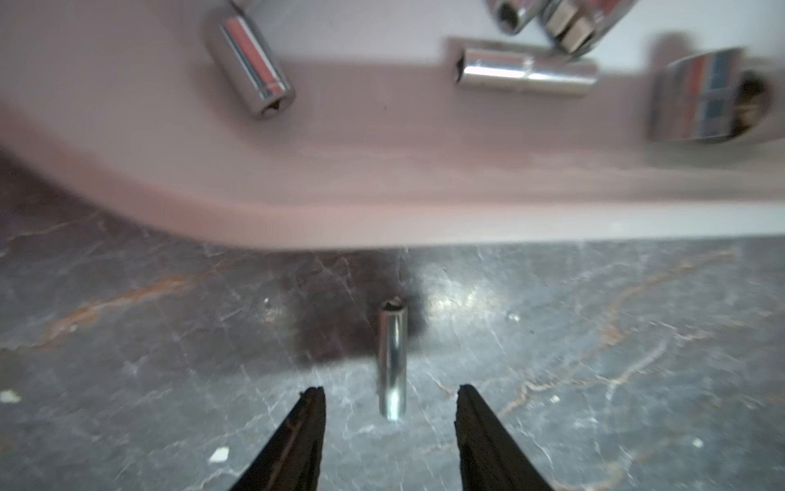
TCP line-up move for the small shiny metal socket at pixel (393, 312)	0.002 m right; 0.015 m up
the small shiny metal socket at pixel (393, 312) approach depth from fingertips	0.025 m
